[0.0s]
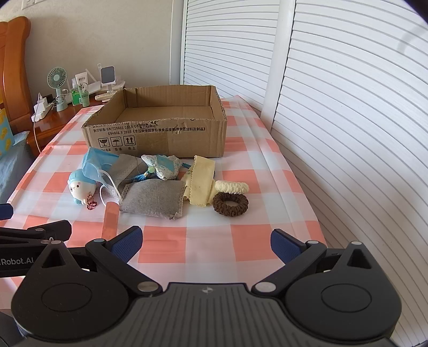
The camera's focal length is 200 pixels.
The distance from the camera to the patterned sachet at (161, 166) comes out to 27.2 cm.
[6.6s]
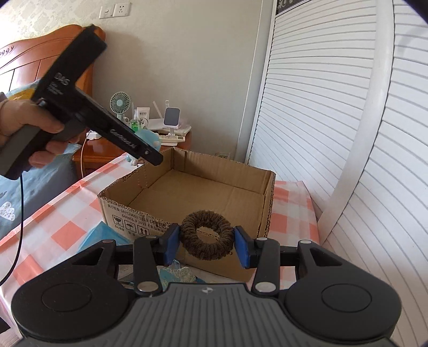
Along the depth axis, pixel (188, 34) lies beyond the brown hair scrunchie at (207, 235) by 56.0 cm.
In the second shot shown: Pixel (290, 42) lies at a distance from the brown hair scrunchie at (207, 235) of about 79.4 cm.
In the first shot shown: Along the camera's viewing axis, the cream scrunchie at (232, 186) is 26.7 cm out.
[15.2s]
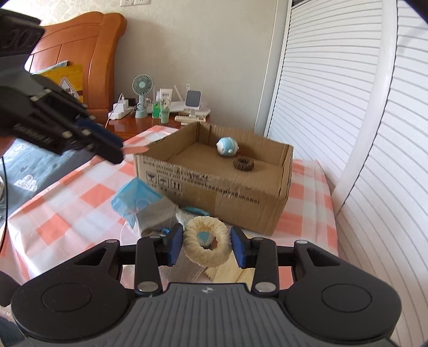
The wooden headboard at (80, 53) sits 70.7 cm from the camera.
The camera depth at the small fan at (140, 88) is 82.6 cm.
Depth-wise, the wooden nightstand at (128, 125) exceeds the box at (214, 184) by 51.8 cm.
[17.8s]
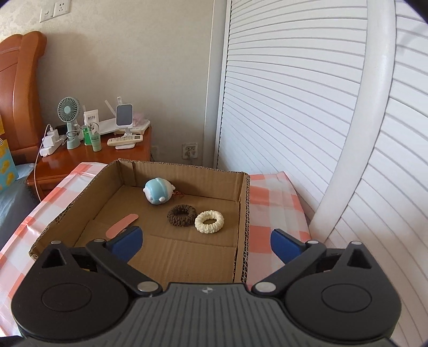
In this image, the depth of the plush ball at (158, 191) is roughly 32.5 cm.
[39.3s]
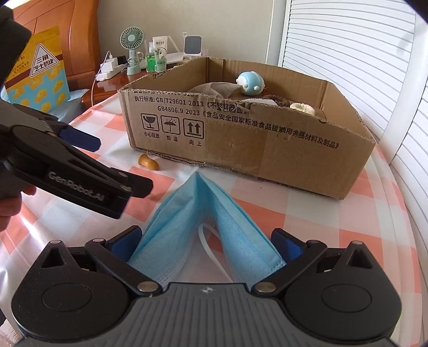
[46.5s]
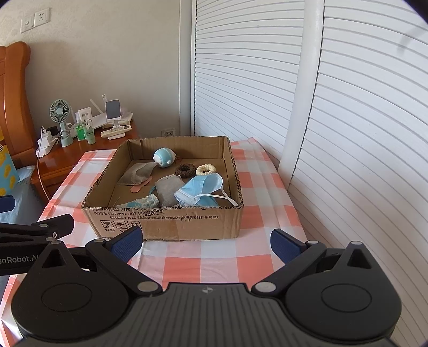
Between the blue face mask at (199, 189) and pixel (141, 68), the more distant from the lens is pixel (141, 68).
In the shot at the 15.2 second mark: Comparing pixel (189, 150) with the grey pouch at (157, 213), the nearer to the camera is the grey pouch at (157, 213).
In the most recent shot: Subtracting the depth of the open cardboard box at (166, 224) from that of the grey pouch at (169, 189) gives 7.8 cm.
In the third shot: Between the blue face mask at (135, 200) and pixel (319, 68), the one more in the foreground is the blue face mask at (135, 200).
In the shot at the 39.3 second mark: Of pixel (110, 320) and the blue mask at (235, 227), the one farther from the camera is the blue mask at (235, 227).
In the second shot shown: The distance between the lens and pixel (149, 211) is 35.5 cm.
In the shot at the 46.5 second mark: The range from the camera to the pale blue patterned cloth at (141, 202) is 33.9 cm.
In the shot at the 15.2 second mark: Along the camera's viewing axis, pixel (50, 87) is 14.5 cm out.
